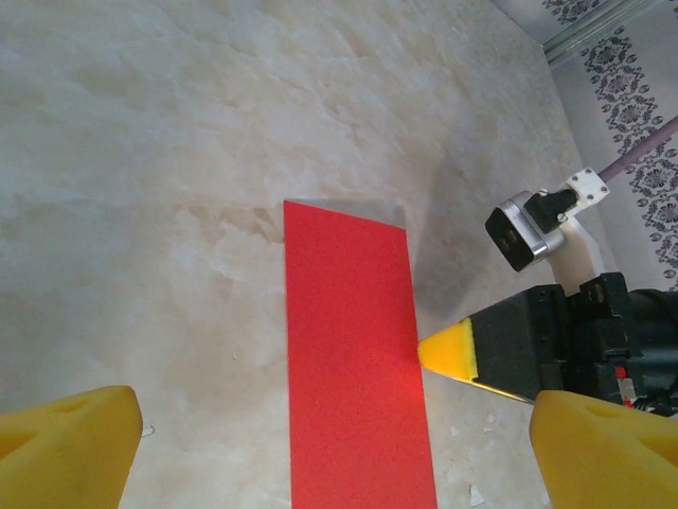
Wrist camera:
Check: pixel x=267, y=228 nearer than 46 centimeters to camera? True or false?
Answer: true
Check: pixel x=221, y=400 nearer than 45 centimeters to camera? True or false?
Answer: true
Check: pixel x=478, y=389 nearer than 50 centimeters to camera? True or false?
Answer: true
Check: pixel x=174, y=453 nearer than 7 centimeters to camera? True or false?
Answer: false
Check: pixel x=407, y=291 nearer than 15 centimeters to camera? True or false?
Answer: false
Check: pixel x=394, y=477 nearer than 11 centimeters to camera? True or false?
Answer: false
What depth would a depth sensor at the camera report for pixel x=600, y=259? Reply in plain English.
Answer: Looks like 23.2 centimeters.
